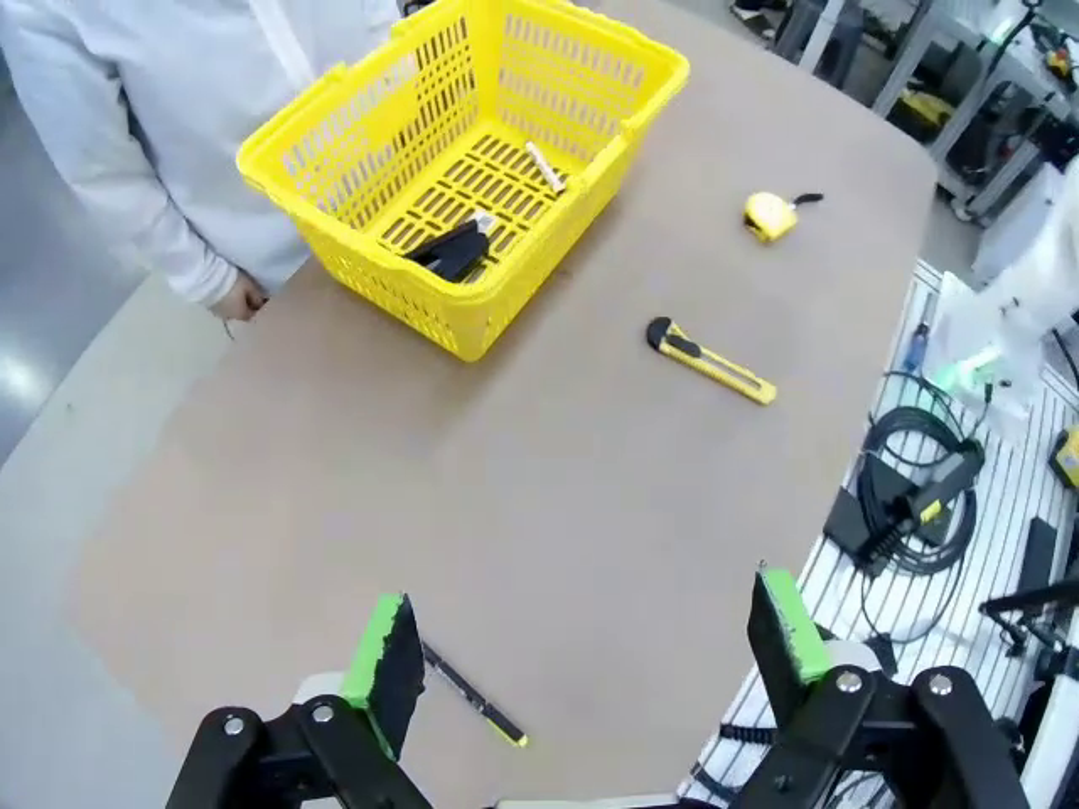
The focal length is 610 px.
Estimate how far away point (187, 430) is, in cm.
54.0
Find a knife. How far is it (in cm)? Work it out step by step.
Position in the image: (712, 358)
Edges: (648, 327), (776, 395)
Size in the image = sqrt((776 - 648)^2 + (395 - 327)^2) = 145 px
Real size ≈ 14.7 cm
Depth = focal length * real size / size in the image = 610 * 14.7 / 145 = 61.8 cm
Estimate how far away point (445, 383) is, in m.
0.574
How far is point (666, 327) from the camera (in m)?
0.600
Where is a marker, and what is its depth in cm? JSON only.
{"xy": [543, 166], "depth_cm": 65.4}
